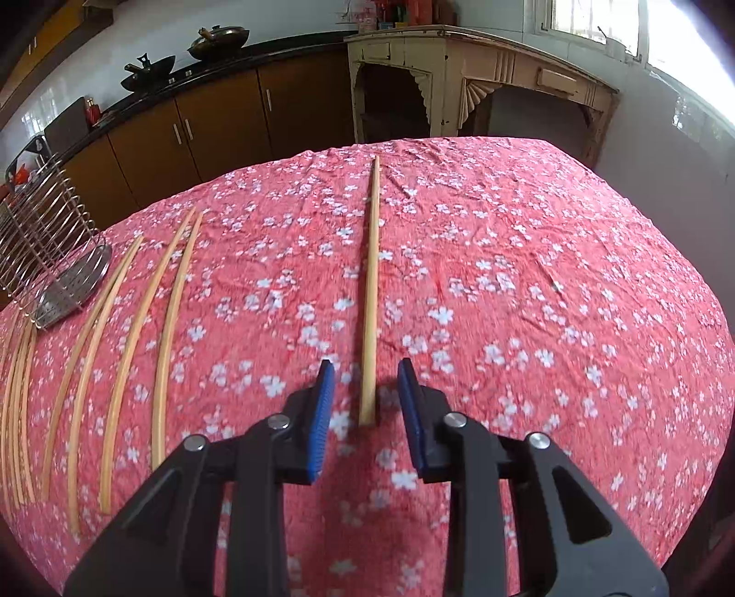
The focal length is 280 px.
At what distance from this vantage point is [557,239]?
0.19m

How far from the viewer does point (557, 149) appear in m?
0.34

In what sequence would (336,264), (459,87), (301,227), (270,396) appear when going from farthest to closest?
(459,87)
(301,227)
(336,264)
(270,396)

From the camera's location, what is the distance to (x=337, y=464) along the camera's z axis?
0.328 ft

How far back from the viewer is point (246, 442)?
6.5 cm

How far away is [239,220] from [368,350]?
0.515 feet

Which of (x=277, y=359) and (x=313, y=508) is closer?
(x=313, y=508)

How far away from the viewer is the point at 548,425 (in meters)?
0.10

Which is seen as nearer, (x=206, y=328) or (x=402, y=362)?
(x=402, y=362)

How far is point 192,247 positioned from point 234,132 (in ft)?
3.69

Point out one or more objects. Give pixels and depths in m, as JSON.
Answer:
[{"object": "single chopstick", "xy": [371, 294], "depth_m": 0.153}]

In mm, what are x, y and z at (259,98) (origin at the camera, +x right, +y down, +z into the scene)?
(-445, -837, 896)

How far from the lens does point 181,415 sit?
110 mm

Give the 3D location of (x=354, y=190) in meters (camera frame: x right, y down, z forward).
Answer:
(-0.010, -0.092, 0.227)

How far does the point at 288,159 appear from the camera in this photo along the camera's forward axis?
27.9 cm

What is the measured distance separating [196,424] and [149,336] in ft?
0.24

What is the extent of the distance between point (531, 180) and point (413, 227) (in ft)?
0.58

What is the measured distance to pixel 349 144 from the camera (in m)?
1.23
